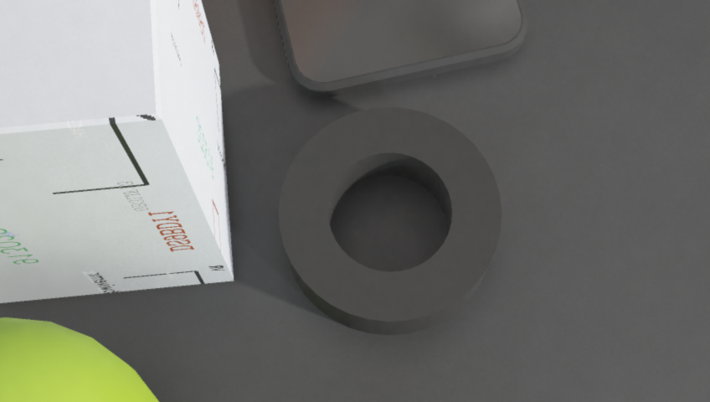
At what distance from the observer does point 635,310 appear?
314mm

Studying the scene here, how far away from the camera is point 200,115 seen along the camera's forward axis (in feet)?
0.875

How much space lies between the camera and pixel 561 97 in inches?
13.06

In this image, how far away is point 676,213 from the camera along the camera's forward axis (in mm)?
322

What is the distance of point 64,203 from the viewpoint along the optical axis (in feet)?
0.781

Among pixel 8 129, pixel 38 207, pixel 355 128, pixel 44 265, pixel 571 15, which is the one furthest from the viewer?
pixel 571 15

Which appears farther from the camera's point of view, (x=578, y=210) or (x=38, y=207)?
(x=578, y=210)

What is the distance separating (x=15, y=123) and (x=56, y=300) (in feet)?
0.412

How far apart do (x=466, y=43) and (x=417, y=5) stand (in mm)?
18

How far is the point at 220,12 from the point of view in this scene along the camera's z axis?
1.114 ft

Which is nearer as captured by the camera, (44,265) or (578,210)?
(44,265)

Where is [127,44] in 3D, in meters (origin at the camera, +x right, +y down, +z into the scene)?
(-0.039, -0.027, 0.202)

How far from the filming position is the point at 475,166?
1.003 feet

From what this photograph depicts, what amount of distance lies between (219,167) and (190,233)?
0.041m

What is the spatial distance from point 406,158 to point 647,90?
76 mm

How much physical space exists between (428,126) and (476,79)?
0.106 feet

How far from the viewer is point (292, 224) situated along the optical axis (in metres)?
0.301

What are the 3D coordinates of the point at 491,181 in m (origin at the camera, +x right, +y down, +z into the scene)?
(0.035, -0.005, 0.304)

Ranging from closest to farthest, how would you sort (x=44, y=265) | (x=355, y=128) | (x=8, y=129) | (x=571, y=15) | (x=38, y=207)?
(x=8, y=129)
(x=38, y=207)
(x=44, y=265)
(x=355, y=128)
(x=571, y=15)

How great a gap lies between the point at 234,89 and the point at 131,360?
3.20 inches

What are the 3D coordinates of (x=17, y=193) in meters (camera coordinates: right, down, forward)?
(-0.066, -0.001, 0.229)

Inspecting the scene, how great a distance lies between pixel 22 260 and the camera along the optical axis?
0.275 meters

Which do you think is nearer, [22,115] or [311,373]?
[22,115]
